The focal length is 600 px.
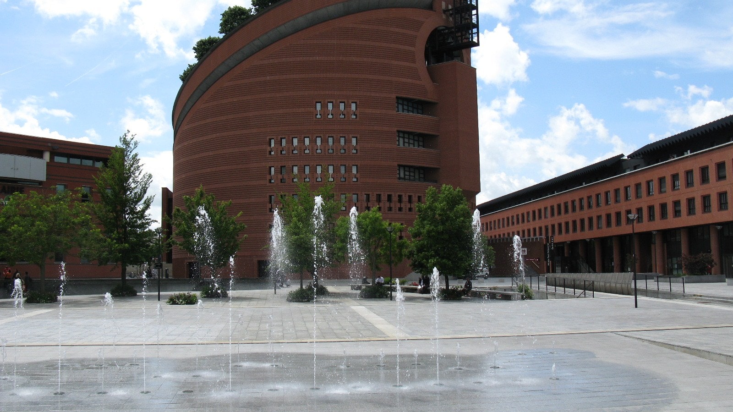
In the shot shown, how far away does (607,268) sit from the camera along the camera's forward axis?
6844 centimetres

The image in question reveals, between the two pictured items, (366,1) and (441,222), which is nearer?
(441,222)

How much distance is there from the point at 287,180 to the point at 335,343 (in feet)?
146

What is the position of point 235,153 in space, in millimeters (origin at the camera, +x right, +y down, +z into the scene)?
(-13194, -5315, 60531)

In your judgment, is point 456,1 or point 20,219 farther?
point 456,1

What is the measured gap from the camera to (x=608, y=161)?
66.5m

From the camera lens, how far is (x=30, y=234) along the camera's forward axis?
29609mm

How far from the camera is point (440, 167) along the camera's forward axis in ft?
203

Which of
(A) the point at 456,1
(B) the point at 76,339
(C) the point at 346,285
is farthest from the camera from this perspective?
(A) the point at 456,1

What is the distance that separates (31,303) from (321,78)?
3596cm

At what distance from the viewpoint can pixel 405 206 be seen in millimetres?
59500

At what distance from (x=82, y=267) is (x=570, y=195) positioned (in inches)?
2202

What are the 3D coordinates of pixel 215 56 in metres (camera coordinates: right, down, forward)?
(-16.05, -15.88, 63.59)

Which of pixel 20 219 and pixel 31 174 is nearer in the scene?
pixel 20 219

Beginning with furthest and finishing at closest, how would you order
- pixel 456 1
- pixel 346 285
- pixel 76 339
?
1. pixel 456 1
2. pixel 346 285
3. pixel 76 339

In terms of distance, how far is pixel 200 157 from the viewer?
208 ft

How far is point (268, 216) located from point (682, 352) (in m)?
49.1

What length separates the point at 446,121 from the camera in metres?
61.6

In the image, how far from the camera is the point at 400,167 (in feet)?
202

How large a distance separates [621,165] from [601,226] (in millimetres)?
7081

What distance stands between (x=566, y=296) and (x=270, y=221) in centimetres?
3306

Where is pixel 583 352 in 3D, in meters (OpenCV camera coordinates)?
(4.76, 3.21, 13.16)

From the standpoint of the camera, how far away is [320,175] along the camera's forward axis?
58.1m
